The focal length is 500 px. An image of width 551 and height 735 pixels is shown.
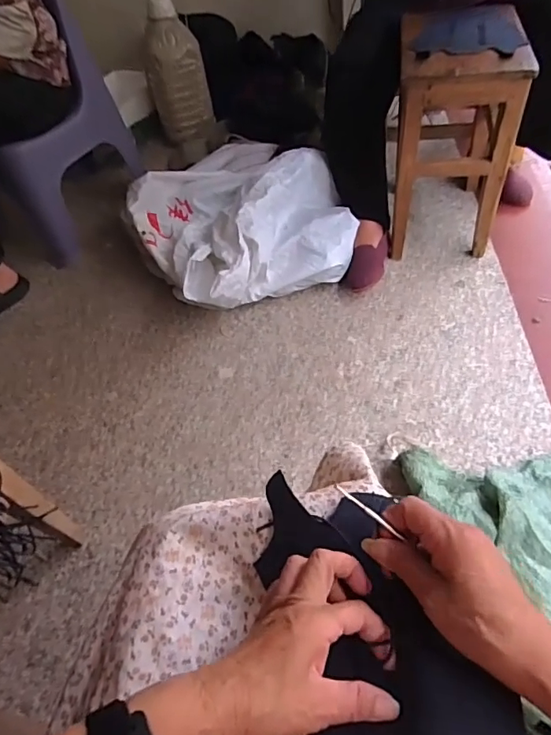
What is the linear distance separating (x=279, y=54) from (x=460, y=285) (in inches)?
47.74

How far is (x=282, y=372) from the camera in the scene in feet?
3.401

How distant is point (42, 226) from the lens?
1.263 m

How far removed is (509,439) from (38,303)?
1110 millimetres

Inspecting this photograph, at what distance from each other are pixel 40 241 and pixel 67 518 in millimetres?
766

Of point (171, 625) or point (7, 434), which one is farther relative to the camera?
point (7, 434)

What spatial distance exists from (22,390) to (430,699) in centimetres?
101.7

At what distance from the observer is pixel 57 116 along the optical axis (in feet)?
3.861

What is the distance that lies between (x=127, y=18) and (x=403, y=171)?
61.33 inches

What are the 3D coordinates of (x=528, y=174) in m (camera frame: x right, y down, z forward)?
(0.675, -0.516, 1.325)

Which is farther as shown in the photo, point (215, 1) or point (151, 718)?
point (215, 1)

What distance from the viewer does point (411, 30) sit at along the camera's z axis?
0.997 metres

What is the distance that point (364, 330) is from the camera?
107.8 cm

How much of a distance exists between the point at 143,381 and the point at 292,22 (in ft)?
4.739

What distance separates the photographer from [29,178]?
1.184 m

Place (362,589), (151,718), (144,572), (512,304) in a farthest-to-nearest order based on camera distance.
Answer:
(512,304)
(144,572)
(362,589)
(151,718)

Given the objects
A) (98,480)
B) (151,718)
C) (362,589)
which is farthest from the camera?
(98,480)

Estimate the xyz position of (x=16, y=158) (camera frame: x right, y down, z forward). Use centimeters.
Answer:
(-59.5, -48.1, 114.3)

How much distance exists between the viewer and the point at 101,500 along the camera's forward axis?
909 mm

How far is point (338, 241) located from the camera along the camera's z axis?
1113mm

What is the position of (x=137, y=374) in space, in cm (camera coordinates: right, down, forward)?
(-30.0, 1.6, 108.0)

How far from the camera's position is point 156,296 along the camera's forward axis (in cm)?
123.1

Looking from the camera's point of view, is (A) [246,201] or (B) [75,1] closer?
(A) [246,201]
